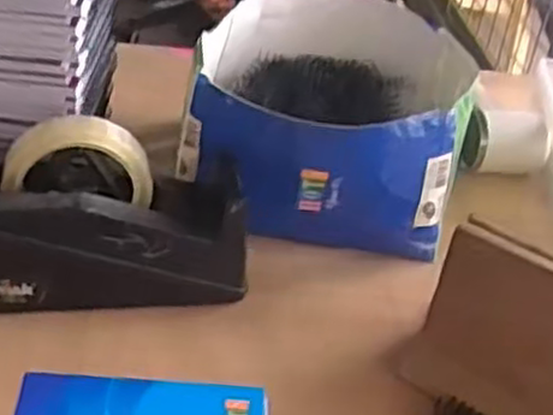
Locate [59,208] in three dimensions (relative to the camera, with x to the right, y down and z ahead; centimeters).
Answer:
(-14.5, 0.1, 55.5)

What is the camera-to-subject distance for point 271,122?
0.610 metres

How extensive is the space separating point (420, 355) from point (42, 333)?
27.0 centimetres

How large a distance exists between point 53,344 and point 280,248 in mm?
212

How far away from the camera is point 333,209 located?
0.661m

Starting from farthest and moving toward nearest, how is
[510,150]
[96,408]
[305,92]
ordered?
[510,150] → [305,92] → [96,408]

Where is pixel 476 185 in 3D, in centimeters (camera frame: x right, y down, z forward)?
(19.4, -2.1, 80.7)

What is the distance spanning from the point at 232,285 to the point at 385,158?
0.149 m

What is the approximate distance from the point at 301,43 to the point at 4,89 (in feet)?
1.034

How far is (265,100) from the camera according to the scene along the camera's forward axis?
0.793m

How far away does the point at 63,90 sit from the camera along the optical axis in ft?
1.976

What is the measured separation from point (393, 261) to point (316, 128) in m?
0.165

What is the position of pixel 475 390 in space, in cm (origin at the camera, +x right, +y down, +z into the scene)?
(14.1, 12.9, 59.2)

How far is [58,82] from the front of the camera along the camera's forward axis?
0.598 m

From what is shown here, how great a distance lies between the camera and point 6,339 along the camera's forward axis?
1.896 feet

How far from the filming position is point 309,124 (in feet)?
1.955

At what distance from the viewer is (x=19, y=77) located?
59.9 cm

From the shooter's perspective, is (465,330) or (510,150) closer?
(465,330)

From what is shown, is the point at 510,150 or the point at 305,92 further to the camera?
the point at 510,150

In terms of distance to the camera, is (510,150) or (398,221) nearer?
(398,221)

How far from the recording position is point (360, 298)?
674mm

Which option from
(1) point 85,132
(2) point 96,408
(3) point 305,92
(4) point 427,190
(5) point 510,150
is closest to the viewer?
(2) point 96,408

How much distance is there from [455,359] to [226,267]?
0.579 feet
